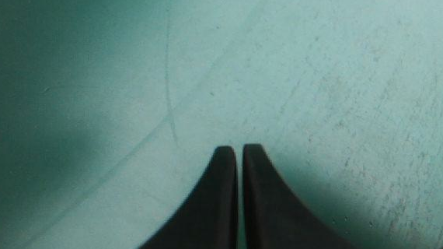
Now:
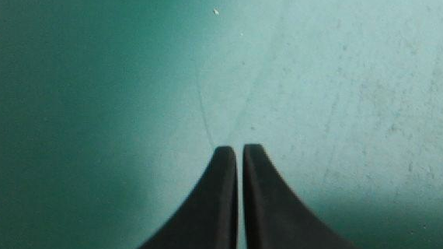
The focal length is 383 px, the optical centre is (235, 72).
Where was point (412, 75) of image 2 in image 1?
[369, 79]
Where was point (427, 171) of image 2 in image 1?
[360, 170]
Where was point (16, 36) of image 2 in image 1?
out of view
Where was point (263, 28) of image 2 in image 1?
out of view
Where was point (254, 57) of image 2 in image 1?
[229, 25]
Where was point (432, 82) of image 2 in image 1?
[385, 90]
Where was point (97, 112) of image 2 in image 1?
[56, 38]
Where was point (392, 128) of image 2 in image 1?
[340, 124]
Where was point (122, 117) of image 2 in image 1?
[82, 51]
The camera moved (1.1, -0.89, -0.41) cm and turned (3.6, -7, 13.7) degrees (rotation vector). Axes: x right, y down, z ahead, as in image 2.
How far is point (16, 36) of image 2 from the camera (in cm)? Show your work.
In image 1: out of view, so can't triangulate
Depth by eye ≈ 26.0 cm
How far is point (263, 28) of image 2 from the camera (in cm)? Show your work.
In image 1: out of view, so can't triangulate
Depth by eye ≈ 32.2 cm
